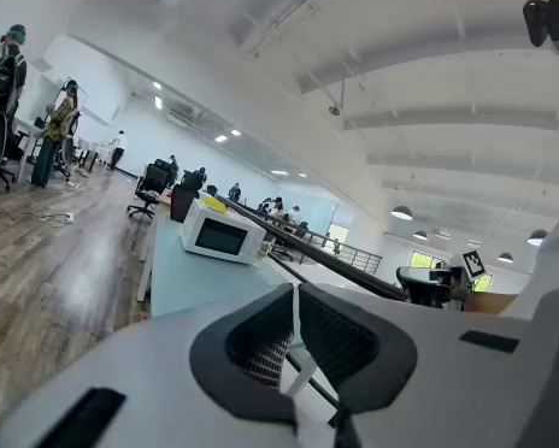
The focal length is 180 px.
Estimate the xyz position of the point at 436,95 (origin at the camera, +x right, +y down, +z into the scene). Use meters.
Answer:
(2.535, -1.981, 1.860)

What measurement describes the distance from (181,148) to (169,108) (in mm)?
1406

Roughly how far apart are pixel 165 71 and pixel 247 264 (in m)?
2.804

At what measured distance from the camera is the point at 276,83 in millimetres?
2733

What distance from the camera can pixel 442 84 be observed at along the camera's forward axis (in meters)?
1.608

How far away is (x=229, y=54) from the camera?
2.122m

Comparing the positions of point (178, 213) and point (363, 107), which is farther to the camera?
point (363, 107)

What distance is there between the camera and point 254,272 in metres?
1.107

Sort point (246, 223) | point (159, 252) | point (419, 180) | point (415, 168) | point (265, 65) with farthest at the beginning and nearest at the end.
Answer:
point (419, 180)
point (415, 168)
point (265, 65)
point (246, 223)
point (159, 252)

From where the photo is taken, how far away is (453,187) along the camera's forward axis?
3.785 metres

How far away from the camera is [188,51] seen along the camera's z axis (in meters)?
1.813

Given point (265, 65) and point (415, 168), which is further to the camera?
point (415, 168)

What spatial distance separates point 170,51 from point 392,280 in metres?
7.809

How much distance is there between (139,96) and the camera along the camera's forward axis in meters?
4.271

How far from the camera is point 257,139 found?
2.972 metres

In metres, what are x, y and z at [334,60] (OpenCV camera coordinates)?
(0.842, -2.551, 2.094)

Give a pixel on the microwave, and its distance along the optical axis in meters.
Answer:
(223, 237), 1.022 meters

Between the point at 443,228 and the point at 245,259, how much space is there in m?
6.939
